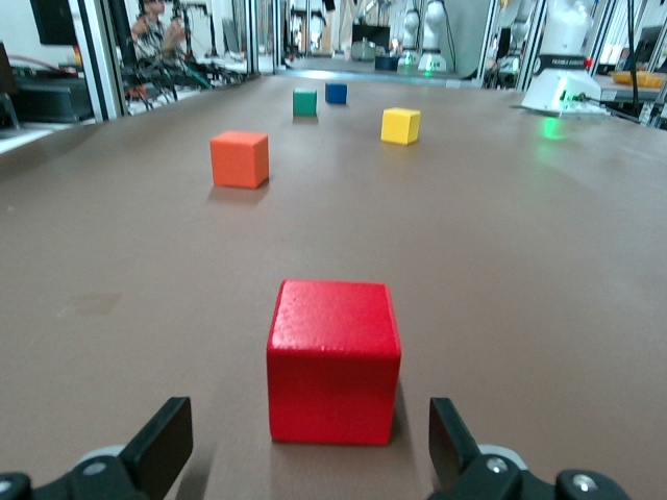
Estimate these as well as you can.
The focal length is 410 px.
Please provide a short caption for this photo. Colourful blocks are spread across a work surface in a robotics workspace.
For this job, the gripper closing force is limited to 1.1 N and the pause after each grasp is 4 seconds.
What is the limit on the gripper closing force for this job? The gripper closing force is limited to 1.1 N.
Straight-line distance, the surface at (384,388) to the red block at (334,358)? A rough figure will do. Don't use digits. twenty-three millimetres
How far is the blue block at (336,93) from the surface at (413,483)? A rough figure will do. Don't use digits. one thousand fifty-three millimetres
Tell me how far it is between the surface at (118,450) and the surface at (606,227). A rough figure will do. Don't use digits. four hundred twenty-seven millimetres
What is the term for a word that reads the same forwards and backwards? Such a word is called a palindrome.
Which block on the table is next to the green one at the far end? The blue block is next to the green one.
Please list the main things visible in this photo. The photo shows several coloured blocks, a brownish table, two dark gripper fingers, white robot arms, metal framing and a partly visible person.
